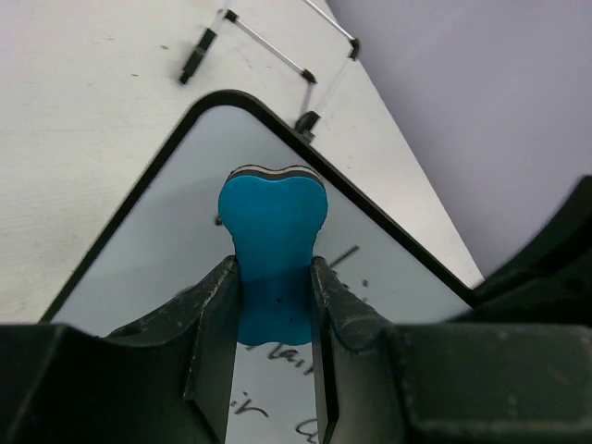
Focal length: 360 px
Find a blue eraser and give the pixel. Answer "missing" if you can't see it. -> <273, 223>
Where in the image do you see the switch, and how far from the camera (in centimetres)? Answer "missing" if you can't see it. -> missing
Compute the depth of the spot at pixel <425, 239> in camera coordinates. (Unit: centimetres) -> About 53.9 cm
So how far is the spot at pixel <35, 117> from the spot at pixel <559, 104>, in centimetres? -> About 63.7 cm
